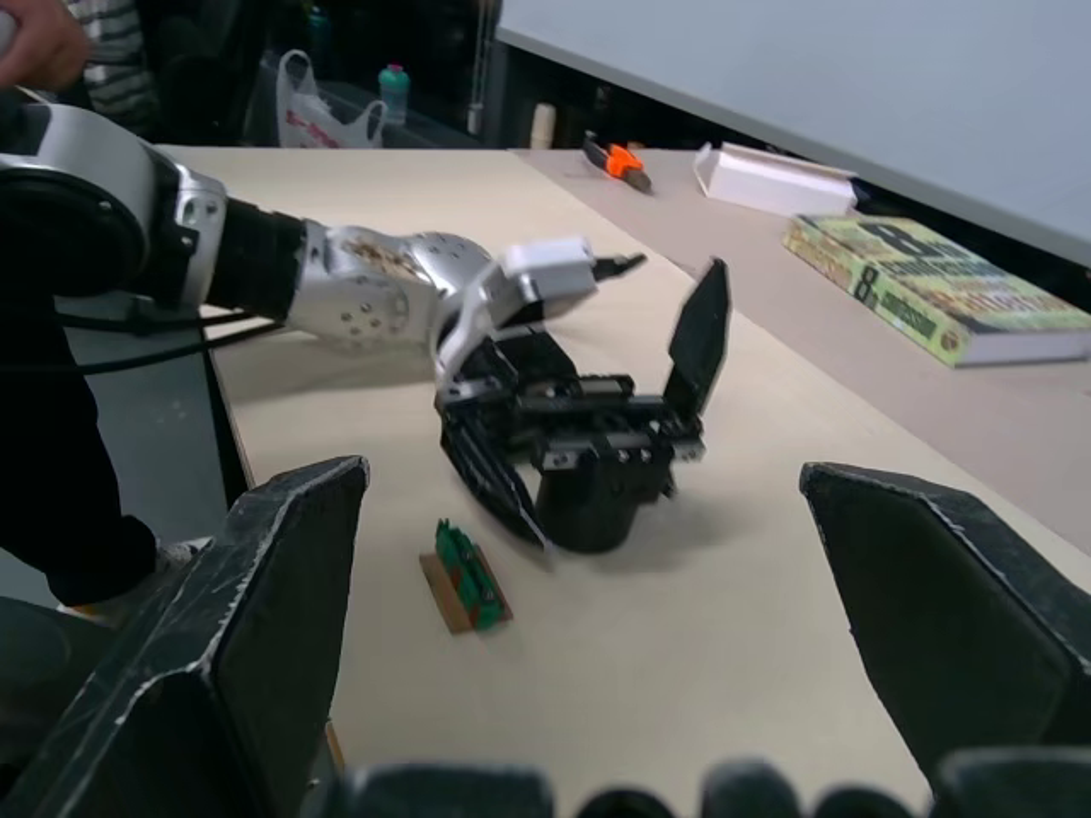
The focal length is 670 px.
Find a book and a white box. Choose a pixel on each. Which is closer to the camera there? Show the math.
Book: pixel (938, 290), depth ≈ 57.5 cm
White box: pixel (776, 176), depth ≈ 77.5 cm
Compare the depths: 57.5 < 77.5
Closer to the camera: book
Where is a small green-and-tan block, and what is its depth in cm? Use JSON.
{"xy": [462, 578], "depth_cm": 26.5}
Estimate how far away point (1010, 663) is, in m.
0.06
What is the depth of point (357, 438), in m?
0.33
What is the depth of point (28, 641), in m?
0.38
